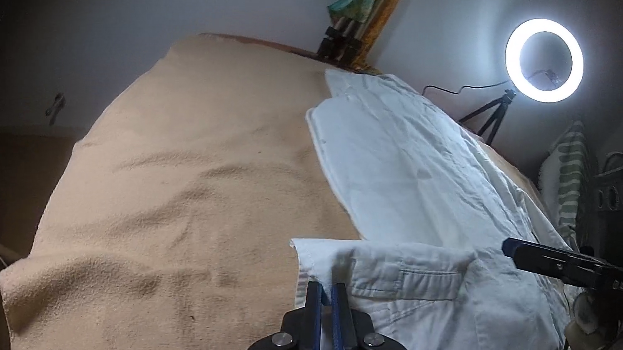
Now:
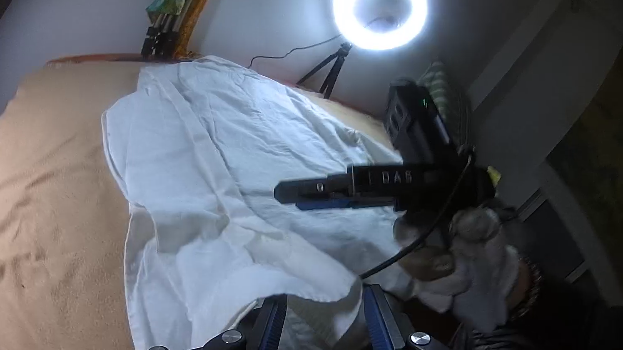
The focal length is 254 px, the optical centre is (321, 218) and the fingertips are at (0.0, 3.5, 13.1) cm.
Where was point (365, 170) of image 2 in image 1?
[606, 274]
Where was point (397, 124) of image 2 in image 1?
[613, 205]
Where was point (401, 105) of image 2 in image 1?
out of view
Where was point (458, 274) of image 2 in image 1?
out of view
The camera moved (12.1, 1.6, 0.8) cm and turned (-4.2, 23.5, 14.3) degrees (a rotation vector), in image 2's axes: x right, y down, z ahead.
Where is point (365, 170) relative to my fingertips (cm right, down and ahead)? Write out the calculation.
Same point in image 1: (606, 274)
Lens distortion: too large to triangulate
Estimated depth ≈ 15.3 cm
Right of the camera = (x - centre x) · depth / focal length = (365 - 321) · 15.3 / 254 = 2.7 cm
Down from the camera = (y - centre y) · depth / focal length = (170 - 218) · 15.3 / 254 = -2.9 cm
From the fingertips = (right, down, depth) - fingertips = (2.7, -2.9, 15.3) - (0.0, 3.5, 13.1) = (2.7, -6.4, 2.2) cm
Would closing now pinch that exact spot? no
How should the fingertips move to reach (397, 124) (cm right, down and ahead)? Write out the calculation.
Same point in image 1: (613, 205)
Lens distortion: too large to triangulate
Estimated depth ≈ 21.6 cm
Right of the camera ≈ 7.0 cm
Down from the camera ≈ -8.7 cm
From the fingertips = (right, down, depth) - fingertips = (7.0, -8.7, 21.6) - (0.0, 3.5, 13.1) = (7.0, -12.2, 8.5) cm
Would closing now pinch that exact spot? no
